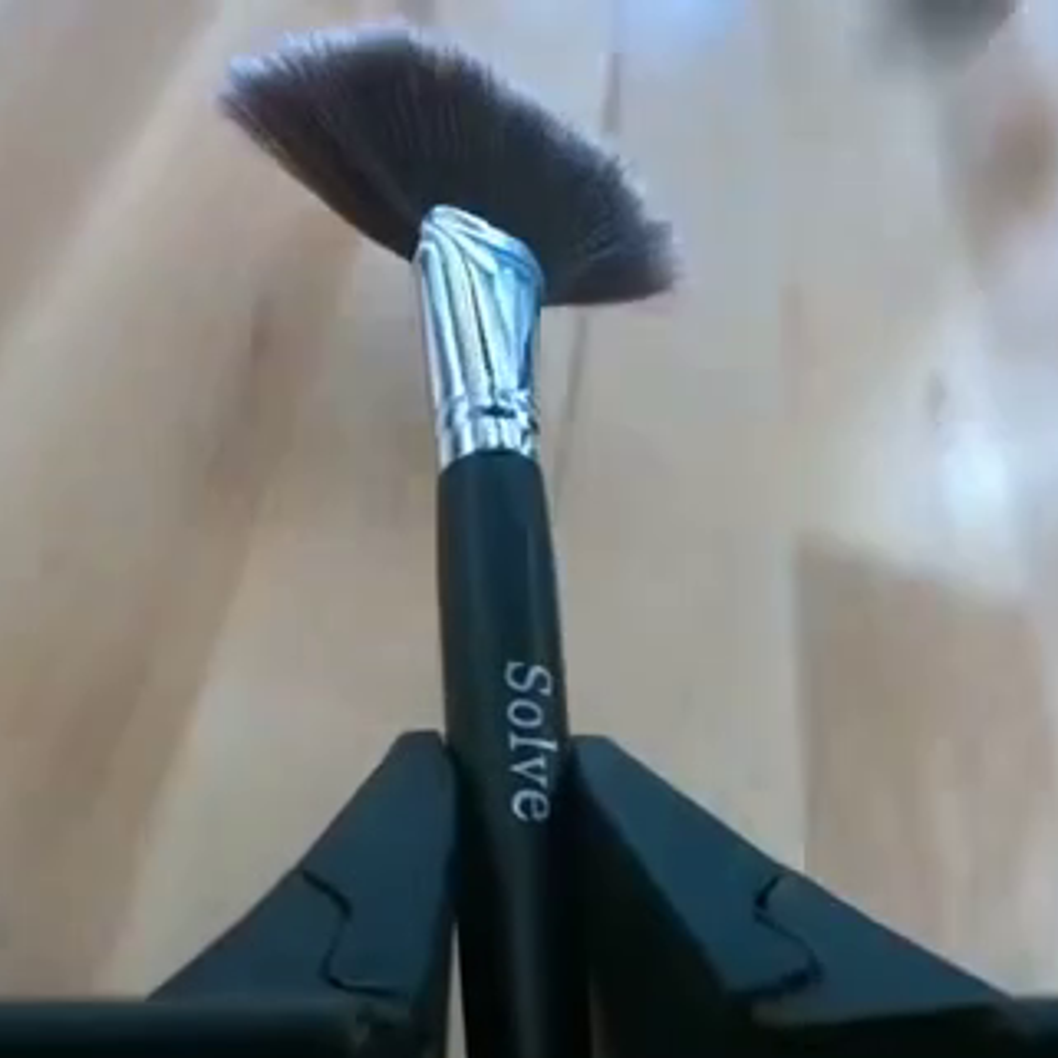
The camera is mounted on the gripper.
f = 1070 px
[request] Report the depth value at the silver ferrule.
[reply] 5.1 inches.
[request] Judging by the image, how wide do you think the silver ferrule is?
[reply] 0.5 inches.
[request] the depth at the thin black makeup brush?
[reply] 5.5 inches.
